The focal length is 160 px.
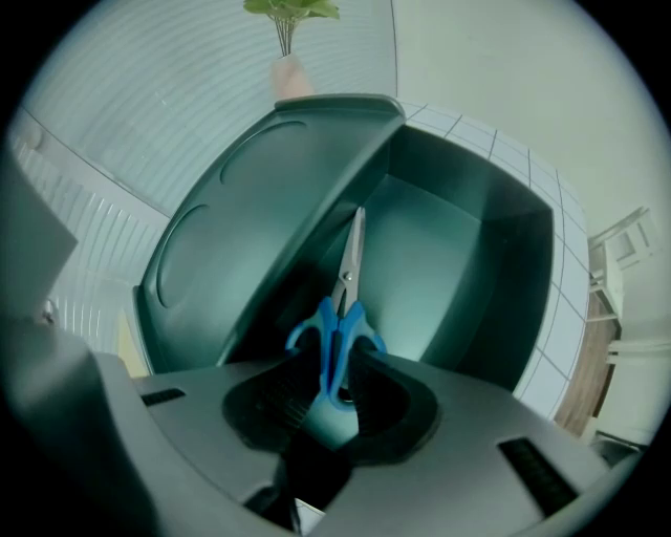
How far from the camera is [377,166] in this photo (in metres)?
0.12

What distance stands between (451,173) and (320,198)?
0.369ft

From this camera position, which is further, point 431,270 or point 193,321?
point 431,270

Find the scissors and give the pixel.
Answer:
[338,326]

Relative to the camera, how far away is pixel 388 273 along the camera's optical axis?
120 millimetres

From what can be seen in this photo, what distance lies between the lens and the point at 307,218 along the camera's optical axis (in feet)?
0.24

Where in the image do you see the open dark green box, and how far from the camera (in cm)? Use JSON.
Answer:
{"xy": [477, 242], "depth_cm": 11.2}

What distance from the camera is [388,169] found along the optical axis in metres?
0.14

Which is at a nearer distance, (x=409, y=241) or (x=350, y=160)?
(x=350, y=160)

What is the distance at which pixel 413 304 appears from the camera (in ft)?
0.36

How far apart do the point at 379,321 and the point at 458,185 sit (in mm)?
131

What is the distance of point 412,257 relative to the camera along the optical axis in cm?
12.0

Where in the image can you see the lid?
(236, 221)

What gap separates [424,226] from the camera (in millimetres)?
125

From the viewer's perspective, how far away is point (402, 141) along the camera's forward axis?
104mm

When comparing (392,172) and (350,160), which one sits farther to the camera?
(392,172)

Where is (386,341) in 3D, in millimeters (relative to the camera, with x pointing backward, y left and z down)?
(-107, -36, 53)

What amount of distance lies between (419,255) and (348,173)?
3.30 inches

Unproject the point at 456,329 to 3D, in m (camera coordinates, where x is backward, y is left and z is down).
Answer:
(-0.099, -0.090, 0.046)

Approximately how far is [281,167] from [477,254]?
0.17m
